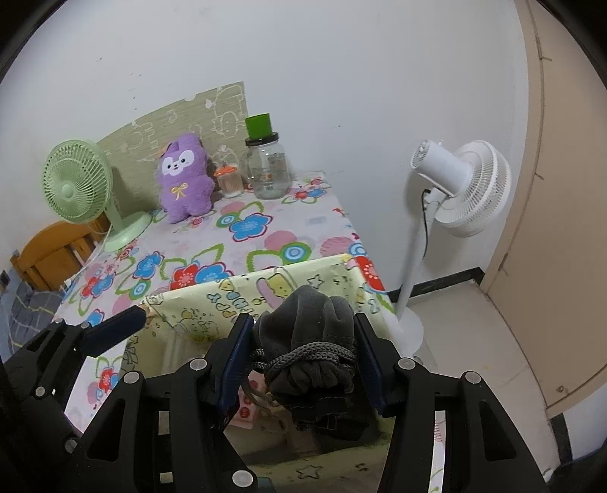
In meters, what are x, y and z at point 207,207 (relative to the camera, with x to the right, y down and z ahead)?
(-0.216, -0.120, 0.498)

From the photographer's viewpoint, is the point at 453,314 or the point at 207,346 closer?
the point at 207,346

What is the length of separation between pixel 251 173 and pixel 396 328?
43.6cm

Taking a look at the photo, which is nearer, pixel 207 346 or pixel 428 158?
pixel 207 346

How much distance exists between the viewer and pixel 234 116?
1.605 feet

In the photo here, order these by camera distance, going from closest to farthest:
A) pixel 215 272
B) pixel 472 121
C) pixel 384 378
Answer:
pixel 384 378 < pixel 215 272 < pixel 472 121

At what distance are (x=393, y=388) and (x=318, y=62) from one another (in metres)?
0.635

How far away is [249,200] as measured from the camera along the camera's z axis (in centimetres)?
51.5

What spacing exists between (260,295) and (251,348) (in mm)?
86

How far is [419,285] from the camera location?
1065mm

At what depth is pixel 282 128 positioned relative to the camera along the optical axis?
1.733 ft

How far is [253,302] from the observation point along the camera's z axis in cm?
19.3

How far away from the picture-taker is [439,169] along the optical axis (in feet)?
1.516

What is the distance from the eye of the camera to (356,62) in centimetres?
42.2

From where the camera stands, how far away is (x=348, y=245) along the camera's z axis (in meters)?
0.347

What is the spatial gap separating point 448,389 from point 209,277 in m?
0.333

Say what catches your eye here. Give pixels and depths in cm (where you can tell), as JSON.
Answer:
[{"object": "green fan", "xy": [76, 182]}, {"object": "flowered tablecloth", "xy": [247, 243], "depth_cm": 38.7}, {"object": "glass jar", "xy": [268, 175]}, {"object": "white standing fan", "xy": [461, 186], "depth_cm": 46.6}, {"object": "purple plush", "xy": [184, 178], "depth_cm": 46.0}]

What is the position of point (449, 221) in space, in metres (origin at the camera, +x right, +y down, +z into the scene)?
(0.379, -0.098, 0.508)
